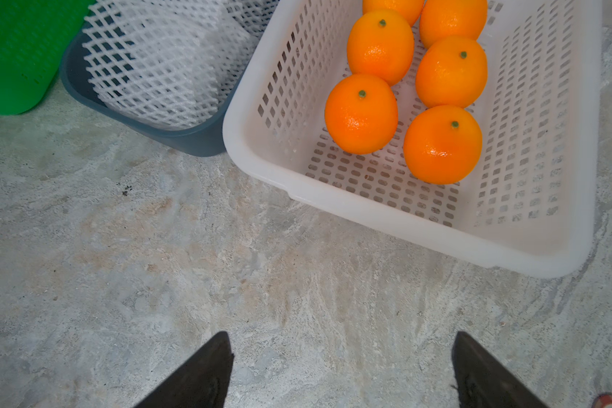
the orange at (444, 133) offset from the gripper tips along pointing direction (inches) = 7
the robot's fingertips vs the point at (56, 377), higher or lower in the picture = higher
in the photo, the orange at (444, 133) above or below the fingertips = above
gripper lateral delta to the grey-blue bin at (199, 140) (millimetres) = left 134
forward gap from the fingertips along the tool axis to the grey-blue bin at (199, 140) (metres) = 0.17
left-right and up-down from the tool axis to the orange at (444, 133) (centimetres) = right 10; up 4
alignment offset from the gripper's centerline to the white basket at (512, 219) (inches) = right 6; down 1
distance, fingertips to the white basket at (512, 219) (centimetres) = 20
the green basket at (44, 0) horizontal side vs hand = left
